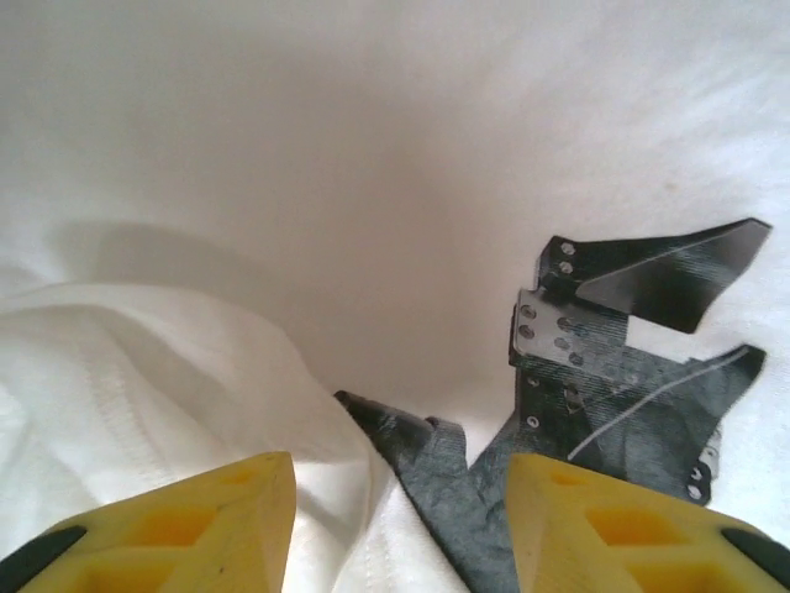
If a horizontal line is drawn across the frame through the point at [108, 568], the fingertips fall above it.
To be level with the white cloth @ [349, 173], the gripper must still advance 0.057 m.
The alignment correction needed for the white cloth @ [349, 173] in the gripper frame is 0.013 m to the left and 0.046 m up.
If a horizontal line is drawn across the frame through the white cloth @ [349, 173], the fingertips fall below it.
